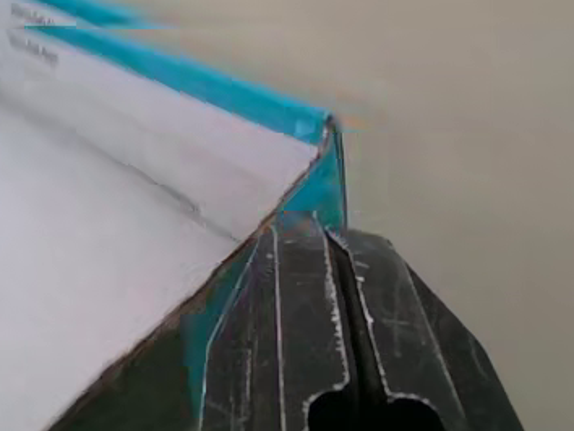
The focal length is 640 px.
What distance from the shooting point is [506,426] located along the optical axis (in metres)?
0.062

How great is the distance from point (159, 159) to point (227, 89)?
0.040m

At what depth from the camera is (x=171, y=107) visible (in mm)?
160

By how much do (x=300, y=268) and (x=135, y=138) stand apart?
4.48 inches

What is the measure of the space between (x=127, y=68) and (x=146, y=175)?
0.034m

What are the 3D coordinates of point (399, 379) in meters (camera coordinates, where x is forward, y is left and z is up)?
(0.064, -0.011, -0.016)

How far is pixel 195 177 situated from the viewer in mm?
168

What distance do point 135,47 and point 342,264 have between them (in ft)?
0.350

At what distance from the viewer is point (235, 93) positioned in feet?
0.470

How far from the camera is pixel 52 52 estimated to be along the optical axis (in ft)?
0.584

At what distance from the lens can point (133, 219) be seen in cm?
17.7

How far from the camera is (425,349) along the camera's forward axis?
0.067 meters

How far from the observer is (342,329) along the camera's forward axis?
68mm

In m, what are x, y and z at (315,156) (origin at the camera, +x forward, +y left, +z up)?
(0.135, -0.006, 0.012)

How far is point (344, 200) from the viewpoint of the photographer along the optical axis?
0.453ft

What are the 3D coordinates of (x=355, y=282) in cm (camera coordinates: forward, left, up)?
(7.5, -0.8, -0.8)

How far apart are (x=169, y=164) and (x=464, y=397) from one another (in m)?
0.125
